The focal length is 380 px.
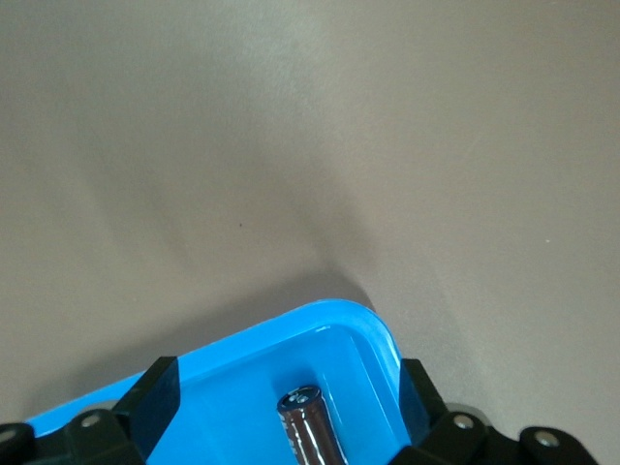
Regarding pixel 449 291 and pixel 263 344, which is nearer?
pixel 263 344

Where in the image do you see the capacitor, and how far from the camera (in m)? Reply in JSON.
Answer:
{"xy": [312, 429], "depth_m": 0.220}

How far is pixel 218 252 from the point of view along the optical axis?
0.810 ft

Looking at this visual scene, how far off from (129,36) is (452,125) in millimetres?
217

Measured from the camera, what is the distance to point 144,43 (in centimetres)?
24.3

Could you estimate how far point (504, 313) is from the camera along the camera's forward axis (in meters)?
0.236

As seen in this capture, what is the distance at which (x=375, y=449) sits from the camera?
0.244 meters

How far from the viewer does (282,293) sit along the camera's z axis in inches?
9.64

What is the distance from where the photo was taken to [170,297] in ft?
0.822

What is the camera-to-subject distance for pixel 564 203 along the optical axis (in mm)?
230

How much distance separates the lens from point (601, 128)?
0.742ft

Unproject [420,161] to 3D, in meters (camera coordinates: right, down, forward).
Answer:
(0.067, -0.047, 0.235)

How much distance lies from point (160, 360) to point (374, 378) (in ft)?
0.460

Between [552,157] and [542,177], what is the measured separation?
0.045 feet

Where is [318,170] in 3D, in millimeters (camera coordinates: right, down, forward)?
(3, -42, 239)

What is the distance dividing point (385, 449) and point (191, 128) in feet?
0.803

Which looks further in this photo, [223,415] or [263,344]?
[223,415]

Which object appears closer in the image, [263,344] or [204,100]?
[263,344]
